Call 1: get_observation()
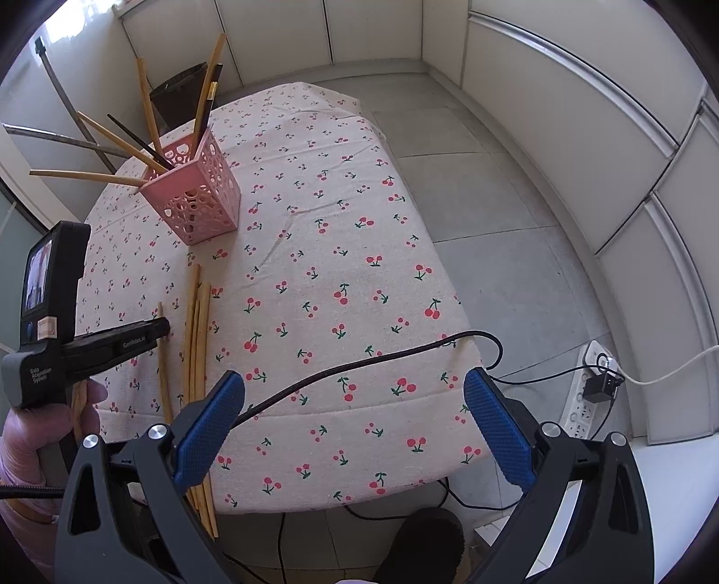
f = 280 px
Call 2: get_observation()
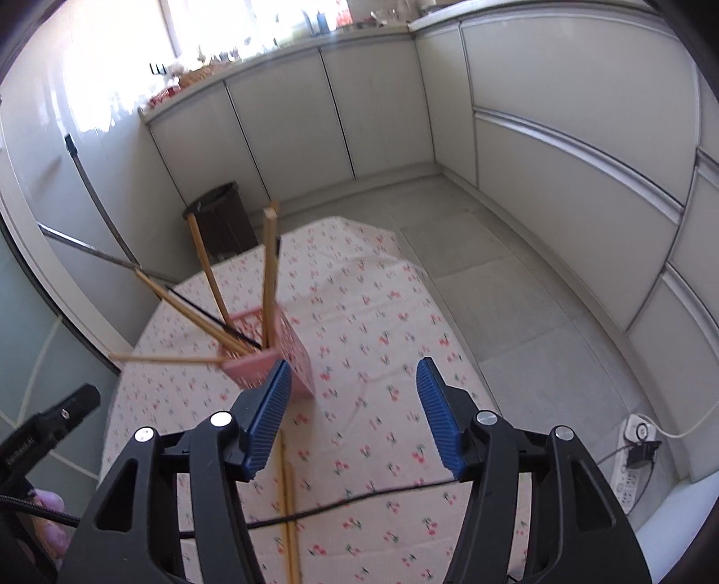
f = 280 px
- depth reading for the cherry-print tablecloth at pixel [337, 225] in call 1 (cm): 26.5
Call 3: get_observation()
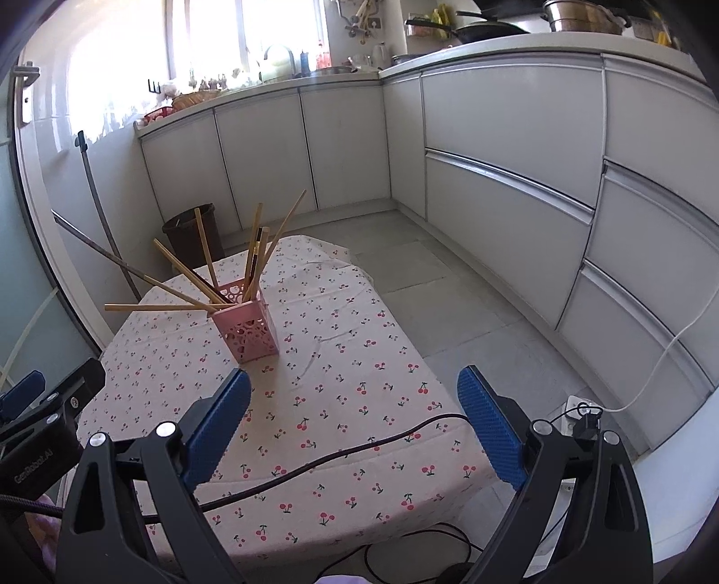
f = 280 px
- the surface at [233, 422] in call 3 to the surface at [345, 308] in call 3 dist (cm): 37.9
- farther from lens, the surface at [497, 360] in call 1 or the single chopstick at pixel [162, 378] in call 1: surface at [497, 360] in call 1
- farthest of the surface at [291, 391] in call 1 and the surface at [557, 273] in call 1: surface at [557, 273] in call 1
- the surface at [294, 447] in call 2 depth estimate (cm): 27.3
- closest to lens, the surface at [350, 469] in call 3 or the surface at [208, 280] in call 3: surface at [350, 469] in call 3
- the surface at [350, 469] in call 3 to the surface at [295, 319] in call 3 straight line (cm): 26.8
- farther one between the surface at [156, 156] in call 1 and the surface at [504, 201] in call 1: surface at [504, 201] in call 1
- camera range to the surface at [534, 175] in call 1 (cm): 59.1
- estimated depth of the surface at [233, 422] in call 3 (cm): 8.9
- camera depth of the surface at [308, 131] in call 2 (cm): 101.3
